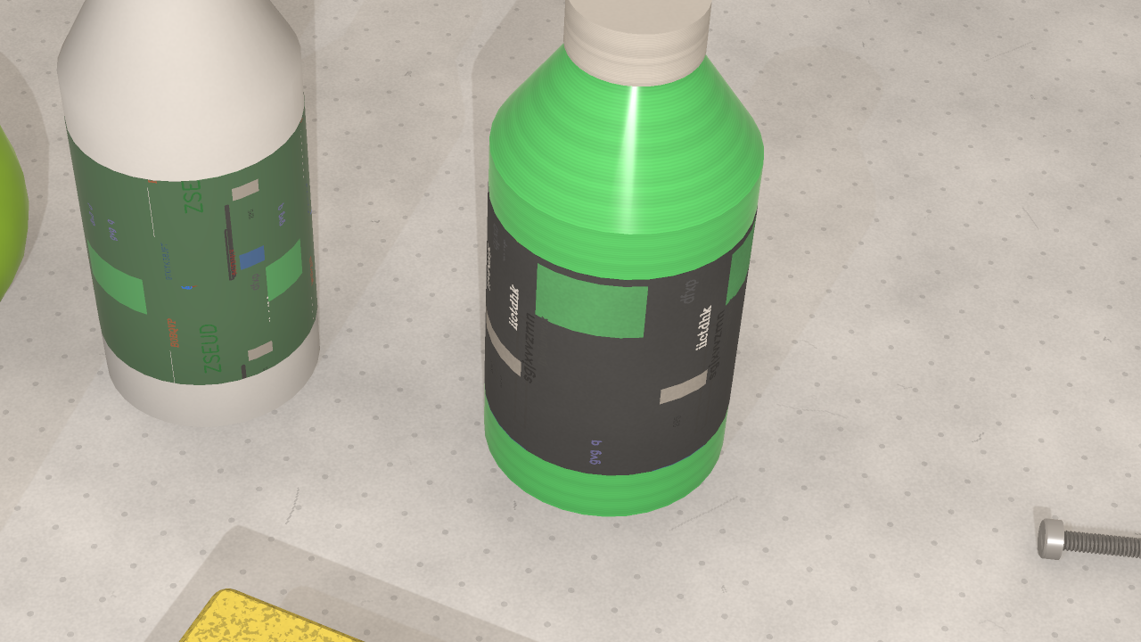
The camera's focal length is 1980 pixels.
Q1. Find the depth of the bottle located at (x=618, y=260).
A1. 16.4 inches

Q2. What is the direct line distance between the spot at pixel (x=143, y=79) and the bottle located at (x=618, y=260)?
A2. 4.3 inches

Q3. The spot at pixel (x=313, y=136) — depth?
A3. 22.5 inches

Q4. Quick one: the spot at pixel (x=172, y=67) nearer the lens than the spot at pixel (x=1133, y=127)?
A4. yes

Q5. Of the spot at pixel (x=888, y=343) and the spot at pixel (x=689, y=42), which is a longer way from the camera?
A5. the spot at pixel (x=888, y=343)

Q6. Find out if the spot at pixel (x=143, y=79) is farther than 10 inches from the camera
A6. yes

